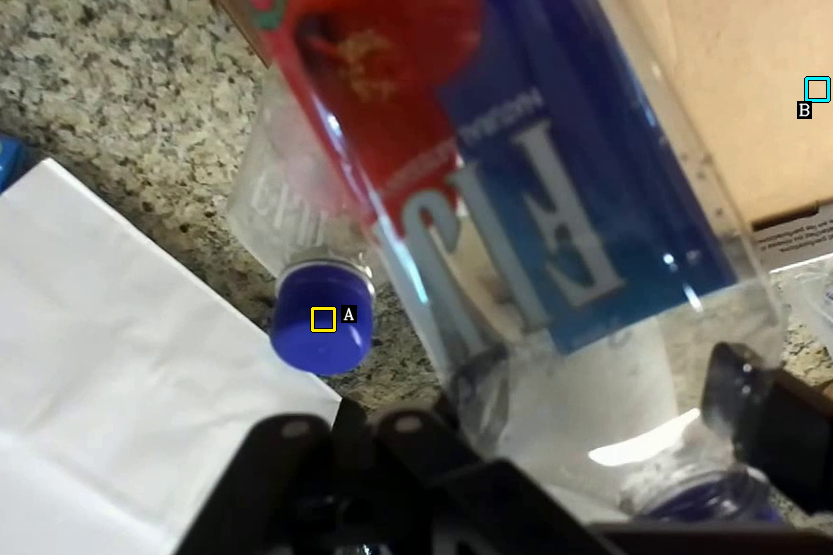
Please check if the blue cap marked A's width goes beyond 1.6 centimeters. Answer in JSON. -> {"result": true}
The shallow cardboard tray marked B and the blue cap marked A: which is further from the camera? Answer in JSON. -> {"result": "shallow cardboard tray"}
